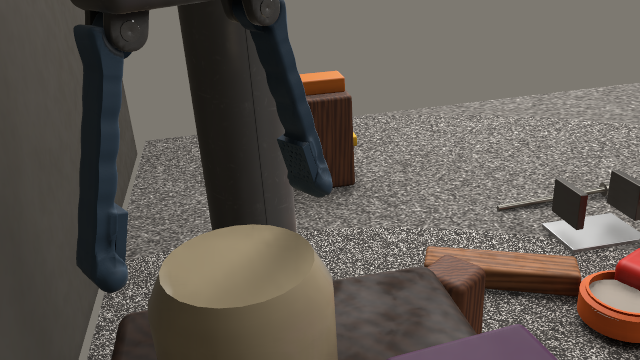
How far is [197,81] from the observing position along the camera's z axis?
0.86 m

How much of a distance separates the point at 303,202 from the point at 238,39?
141.8cm

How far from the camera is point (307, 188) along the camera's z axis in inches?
14.23

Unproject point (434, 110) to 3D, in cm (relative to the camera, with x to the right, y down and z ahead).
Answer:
(63.7, -38.7, 318.1)

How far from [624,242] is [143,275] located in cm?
151.0

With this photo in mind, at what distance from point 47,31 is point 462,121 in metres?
2.06

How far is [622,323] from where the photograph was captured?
4.428 feet

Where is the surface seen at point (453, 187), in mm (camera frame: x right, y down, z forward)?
(526, 30, 2252)

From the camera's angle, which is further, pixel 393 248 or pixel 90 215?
pixel 393 248

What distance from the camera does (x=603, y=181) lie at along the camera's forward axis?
222.0cm

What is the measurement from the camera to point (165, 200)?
7.557 feet

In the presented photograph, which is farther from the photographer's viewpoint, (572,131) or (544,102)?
(544,102)

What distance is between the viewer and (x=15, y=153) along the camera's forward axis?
1.21m

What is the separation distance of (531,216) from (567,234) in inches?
6.80

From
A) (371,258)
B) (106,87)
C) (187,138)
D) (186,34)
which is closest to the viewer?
(106,87)

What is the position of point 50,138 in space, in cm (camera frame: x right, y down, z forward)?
(-68.9, -10.6, 146.2)

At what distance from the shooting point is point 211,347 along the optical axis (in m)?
0.29

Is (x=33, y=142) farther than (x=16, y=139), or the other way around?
(x=33, y=142)

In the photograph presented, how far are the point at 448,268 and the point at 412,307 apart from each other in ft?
3.09

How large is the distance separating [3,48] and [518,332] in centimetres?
124.9

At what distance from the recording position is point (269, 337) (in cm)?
29.5

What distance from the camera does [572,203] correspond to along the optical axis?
1758 millimetres

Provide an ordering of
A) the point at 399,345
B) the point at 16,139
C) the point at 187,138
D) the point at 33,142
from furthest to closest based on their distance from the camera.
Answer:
1. the point at 187,138
2. the point at 33,142
3. the point at 16,139
4. the point at 399,345
